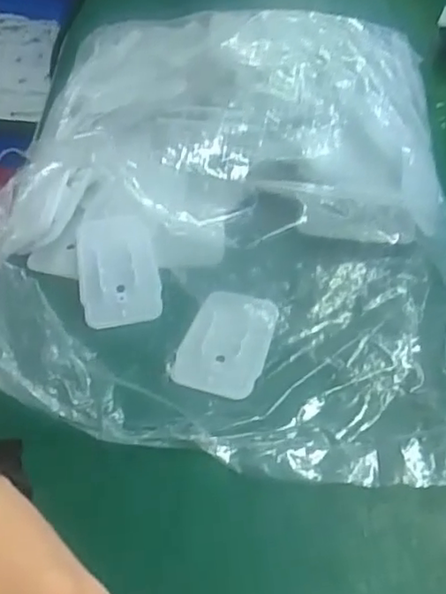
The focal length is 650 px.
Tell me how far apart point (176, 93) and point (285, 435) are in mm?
240

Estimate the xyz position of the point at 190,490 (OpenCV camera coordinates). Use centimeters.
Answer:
(-1.5, 9.0, 29.5)

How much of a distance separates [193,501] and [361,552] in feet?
0.251

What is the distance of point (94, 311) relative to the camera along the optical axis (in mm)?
358

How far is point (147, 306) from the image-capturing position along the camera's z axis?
0.363 m

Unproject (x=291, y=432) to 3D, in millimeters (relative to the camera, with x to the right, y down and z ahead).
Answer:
(33, 64, 306)

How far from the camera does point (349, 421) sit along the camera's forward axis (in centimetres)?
31.1

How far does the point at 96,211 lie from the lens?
0.389 m

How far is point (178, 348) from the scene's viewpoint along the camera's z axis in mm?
343

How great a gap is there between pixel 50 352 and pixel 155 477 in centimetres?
7.9

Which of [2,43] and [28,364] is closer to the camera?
[28,364]

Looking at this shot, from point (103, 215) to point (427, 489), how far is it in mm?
231

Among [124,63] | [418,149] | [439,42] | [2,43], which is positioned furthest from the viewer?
[2,43]

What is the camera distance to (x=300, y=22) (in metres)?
0.424

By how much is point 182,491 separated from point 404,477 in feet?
0.326

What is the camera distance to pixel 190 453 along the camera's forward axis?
0.301 m

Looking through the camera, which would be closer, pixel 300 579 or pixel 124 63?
pixel 300 579

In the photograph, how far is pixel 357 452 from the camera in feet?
0.978

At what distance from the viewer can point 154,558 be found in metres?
0.284

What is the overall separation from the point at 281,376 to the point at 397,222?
13.0 centimetres

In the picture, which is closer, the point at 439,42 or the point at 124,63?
the point at 124,63

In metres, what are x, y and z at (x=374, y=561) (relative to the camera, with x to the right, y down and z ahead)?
(0.063, 0.110, 0.268)

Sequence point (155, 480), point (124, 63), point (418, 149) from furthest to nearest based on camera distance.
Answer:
point (124, 63) > point (418, 149) > point (155, 480)
